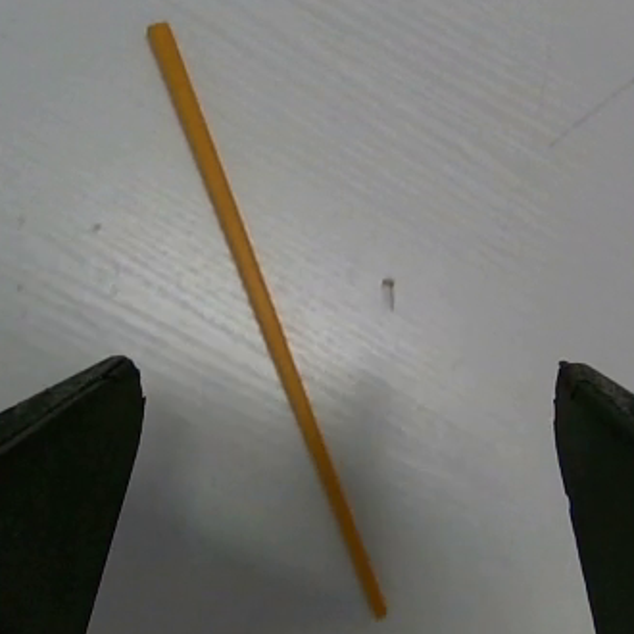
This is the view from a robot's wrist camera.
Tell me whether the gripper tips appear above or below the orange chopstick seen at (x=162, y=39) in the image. Below
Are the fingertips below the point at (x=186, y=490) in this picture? No
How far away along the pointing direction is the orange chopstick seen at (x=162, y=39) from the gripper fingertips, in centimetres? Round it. Approximately 12 centimetres
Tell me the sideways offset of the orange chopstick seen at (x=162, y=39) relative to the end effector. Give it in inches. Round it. 2 inches left
